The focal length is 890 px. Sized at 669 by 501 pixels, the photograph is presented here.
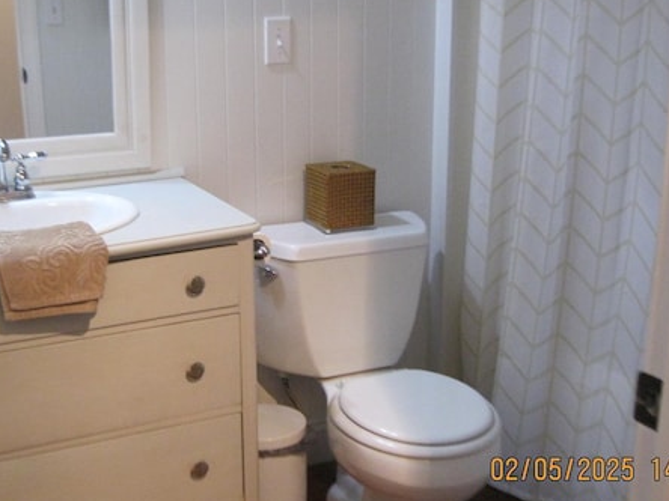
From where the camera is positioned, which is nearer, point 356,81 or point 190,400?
point 190,400

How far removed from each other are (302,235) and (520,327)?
594 millimetres

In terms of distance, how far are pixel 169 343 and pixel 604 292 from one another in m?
1.01

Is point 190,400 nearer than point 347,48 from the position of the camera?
Yes

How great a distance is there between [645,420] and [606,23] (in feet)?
4.18

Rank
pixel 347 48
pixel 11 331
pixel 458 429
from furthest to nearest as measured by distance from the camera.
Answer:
1. pixel 347 48
2. pixel 458 429
3. pixel 11 331

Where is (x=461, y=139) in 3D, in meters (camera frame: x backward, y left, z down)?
(-2.41, -0.34, -0.30)

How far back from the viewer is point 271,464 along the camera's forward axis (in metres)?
2.14

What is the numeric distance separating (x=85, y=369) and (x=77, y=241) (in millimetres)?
256

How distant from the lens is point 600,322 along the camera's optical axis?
2115mm

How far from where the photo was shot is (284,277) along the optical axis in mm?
2116

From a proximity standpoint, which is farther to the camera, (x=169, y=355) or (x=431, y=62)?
(x=431, y=62)

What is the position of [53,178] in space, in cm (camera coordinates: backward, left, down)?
(-203, 65, -17)

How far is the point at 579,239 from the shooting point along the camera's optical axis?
212 cm

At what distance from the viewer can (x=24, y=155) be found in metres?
1.97

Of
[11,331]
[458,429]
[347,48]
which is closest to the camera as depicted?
[11,331]

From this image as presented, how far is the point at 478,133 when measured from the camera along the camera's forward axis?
7.58ft

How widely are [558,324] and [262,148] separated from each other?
0.85 metres

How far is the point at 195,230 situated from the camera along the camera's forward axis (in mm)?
1716

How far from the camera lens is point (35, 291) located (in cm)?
153

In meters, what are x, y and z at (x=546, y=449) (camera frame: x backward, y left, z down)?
(-2.32, -0.54, 0.51)

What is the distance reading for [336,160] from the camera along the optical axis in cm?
237

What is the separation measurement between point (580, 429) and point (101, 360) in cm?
119
